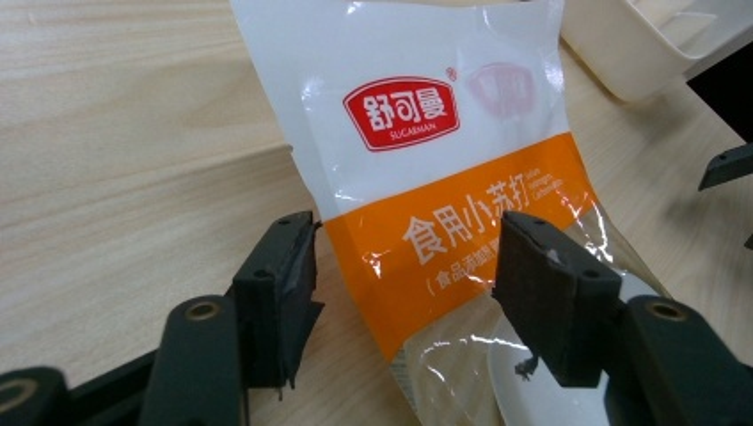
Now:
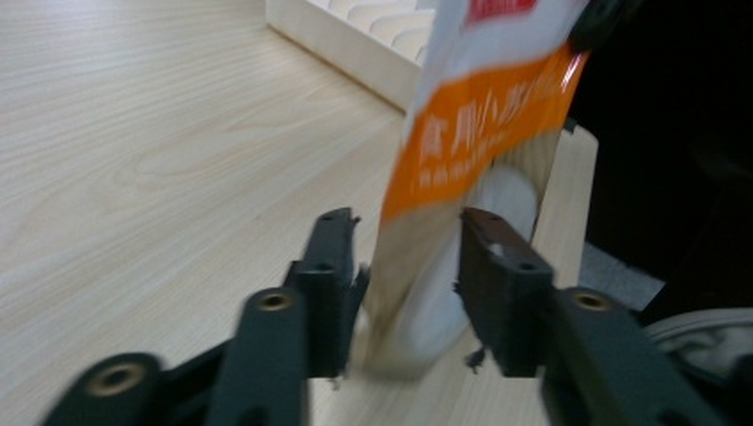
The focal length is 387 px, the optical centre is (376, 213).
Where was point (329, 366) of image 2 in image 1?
on the gripper
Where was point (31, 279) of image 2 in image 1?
[244, 147]
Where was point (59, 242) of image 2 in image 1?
[271, 114]
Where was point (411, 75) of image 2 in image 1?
[640, 48]
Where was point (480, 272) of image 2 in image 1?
on the gripper
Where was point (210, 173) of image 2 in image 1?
hidden
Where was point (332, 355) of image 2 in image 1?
on the gripper
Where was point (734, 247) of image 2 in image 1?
out of view
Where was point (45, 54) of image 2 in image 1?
out of view
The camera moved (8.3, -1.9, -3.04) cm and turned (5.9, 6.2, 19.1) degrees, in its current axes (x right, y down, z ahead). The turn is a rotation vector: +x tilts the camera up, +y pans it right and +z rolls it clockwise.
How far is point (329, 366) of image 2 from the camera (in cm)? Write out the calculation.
In image 1: it moves with the camera, so can't triangulate
Depth ≈ 7.9 cm
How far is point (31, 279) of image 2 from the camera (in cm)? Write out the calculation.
In image 1: (244, 147)
Lens distortion: small
Corrected for the turn = (244, 147) rotated by (-5.9, -6.2, -19.1) degrees = (188, 240)
Disparity in x = 188 - 31 = 157 px
Pixels from centre = 188 - 376 = -188 px
Depth = (focal length · move right - pixels from centre · move ahead) / disparity = (387 · 8.3 - (-188) · (-3.04)) / 157 = (3212.1 - 571.52) / 157 = 2640.58 / 157 = 16.8 cm
